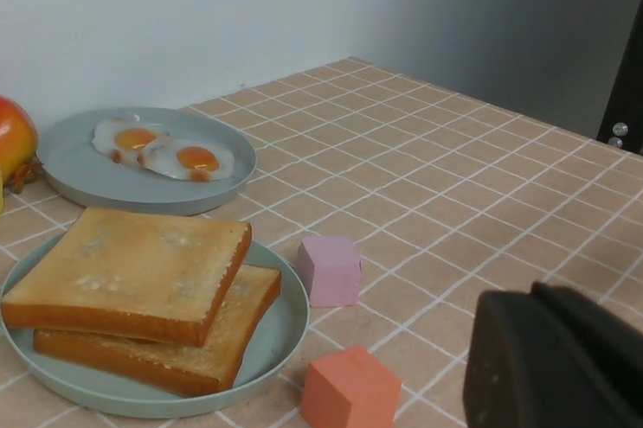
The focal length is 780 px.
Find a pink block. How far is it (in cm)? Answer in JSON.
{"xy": [327, 262], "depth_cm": 51.1}
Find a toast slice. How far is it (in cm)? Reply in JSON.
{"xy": [131, 279], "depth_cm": 45.3}
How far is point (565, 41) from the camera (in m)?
1.400
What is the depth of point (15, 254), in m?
0.547
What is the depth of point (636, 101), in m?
0.789
